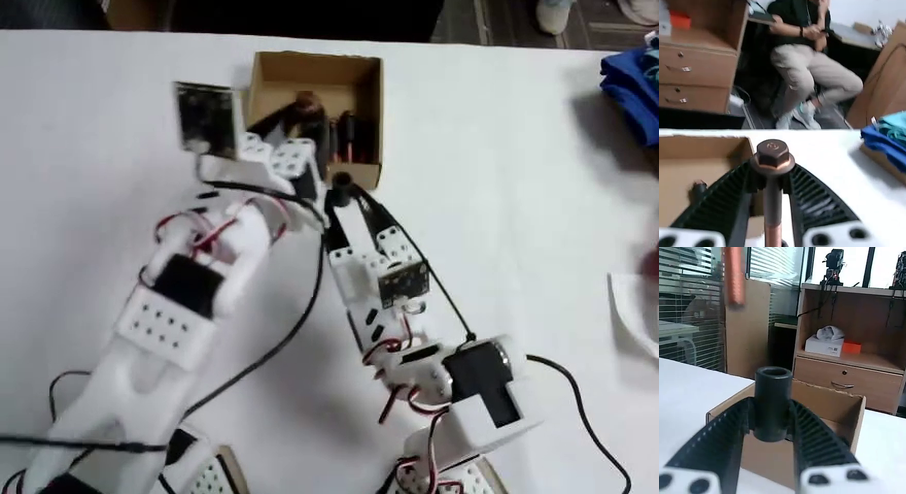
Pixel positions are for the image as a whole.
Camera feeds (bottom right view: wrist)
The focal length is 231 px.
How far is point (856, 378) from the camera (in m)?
1.110
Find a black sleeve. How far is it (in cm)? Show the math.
Location: (772, 396)
Endpoints: (768, 441), (774, 366)
Apparent size = √((774 − 768)² + (441 − 366)²) = 75 px
Actual size ≈ 4.1 cm
Distance = focal length × actual size / apparent size = 231 × 4.1 / 75 = 12.6 cm
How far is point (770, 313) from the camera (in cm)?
159.2
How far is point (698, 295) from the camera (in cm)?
108.2
